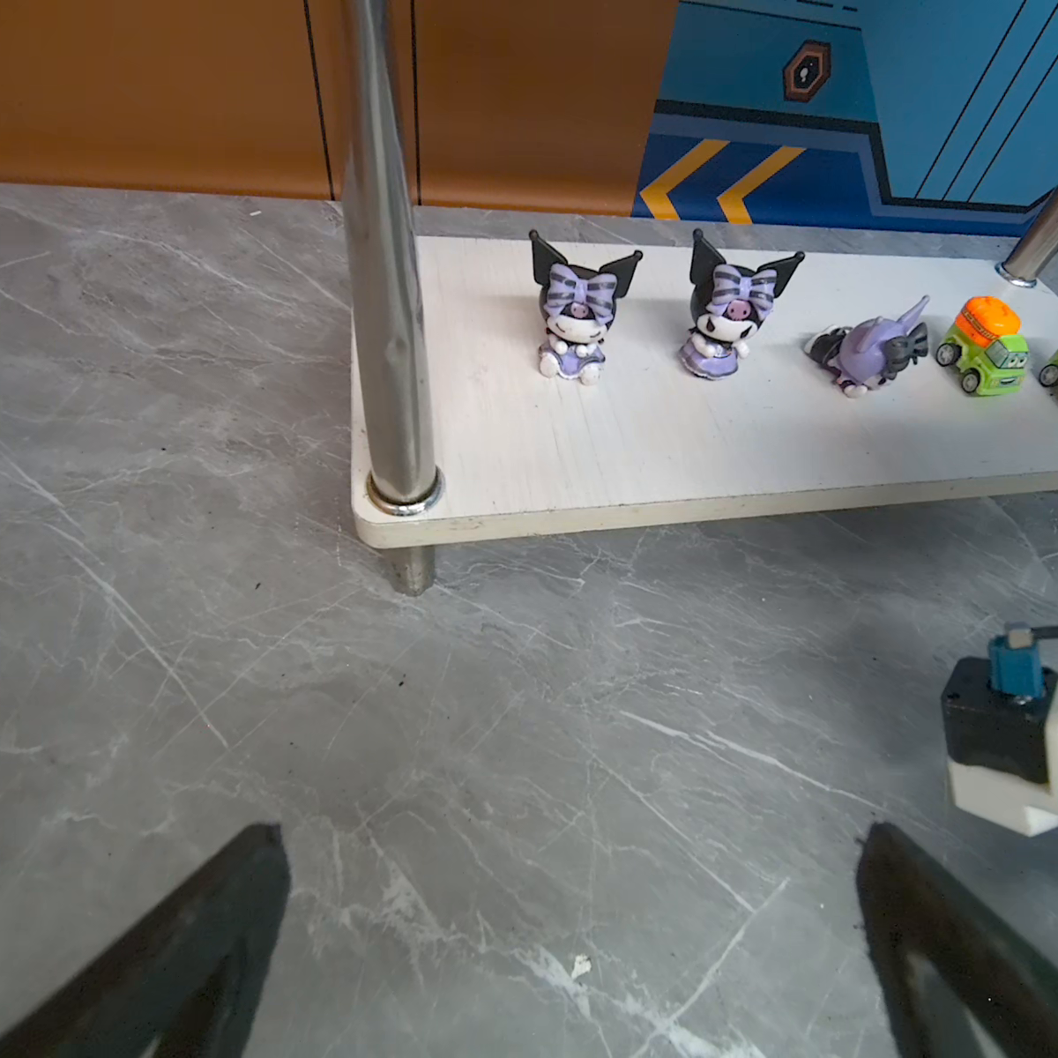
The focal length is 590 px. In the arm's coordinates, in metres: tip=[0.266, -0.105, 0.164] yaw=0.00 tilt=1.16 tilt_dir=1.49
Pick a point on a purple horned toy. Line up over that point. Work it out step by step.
Purple horned toy: at (872, 350)
Spot straight below the gripper: (500, 956)
Error right in the picture ≈ 0.163 m
Error up in the picture ≈ 0.233 m
Picture right, in the arm's axes = (cos(yaw), sin(yaw)) = (cos(0.00), sin(0.00)) = (1.000, 0.000)
Picture up, in the arm's axes = (-sin(yaw), cos(yaw)) = (0.000, 1.000)
Move = error right · picture right + error up · picture up = 0.163 · (1.000, 0.000) + 0.233 · (0.000, 1.000) = (0.163, 0.233) m
New position = tip + move = (0.266, -0.105) + (0.163, 0.233) = (0.429, 0.128) m
Length of the move = √(0.163² + 0.233²) = 0.284 m
Lined up before the move (within 0.02 m)? 0.284 ≥ 0.02, so no
